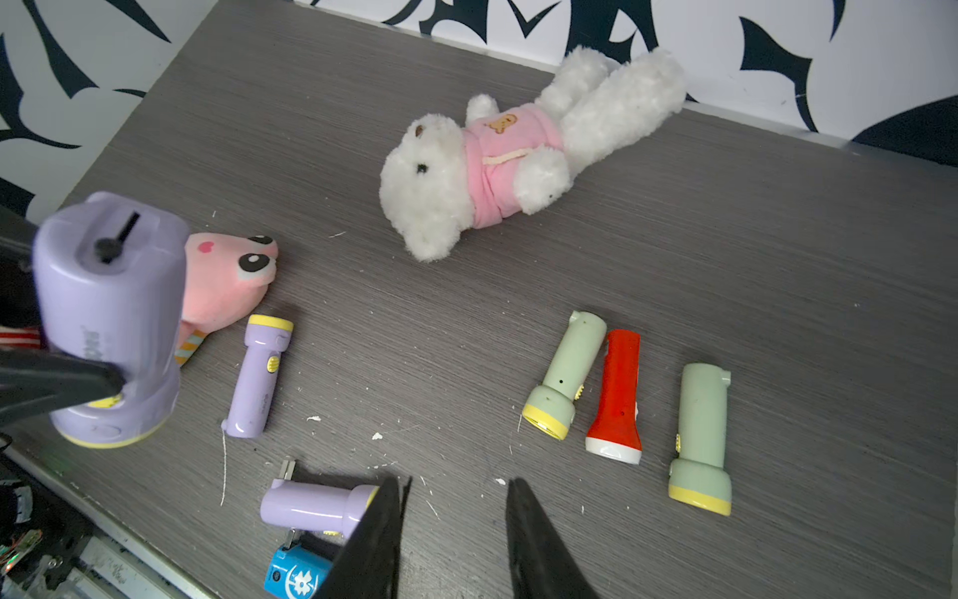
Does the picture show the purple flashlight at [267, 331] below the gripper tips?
No
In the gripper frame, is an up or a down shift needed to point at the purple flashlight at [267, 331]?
Down
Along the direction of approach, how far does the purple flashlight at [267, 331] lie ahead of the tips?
9.9in
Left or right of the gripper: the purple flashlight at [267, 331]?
Left
